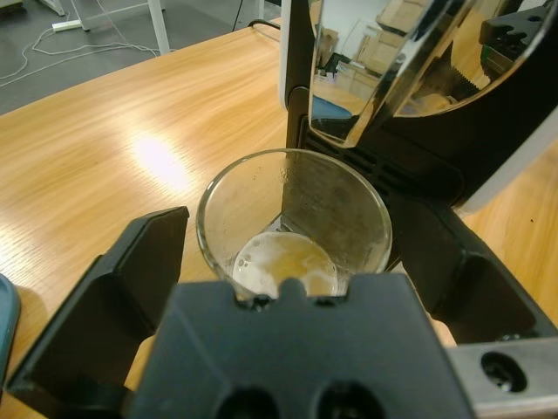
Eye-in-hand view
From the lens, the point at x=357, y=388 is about 4.1 cm away.
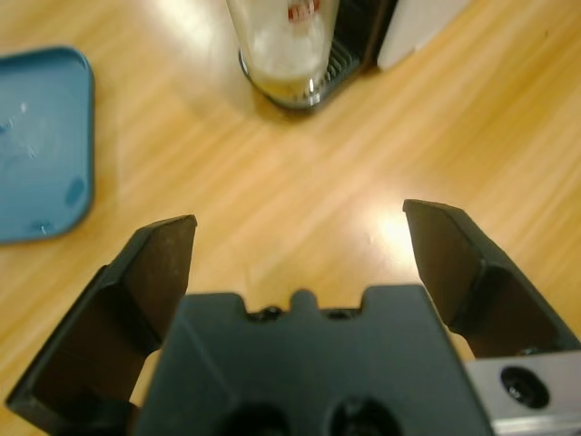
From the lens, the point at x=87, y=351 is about 6.4 cm away.
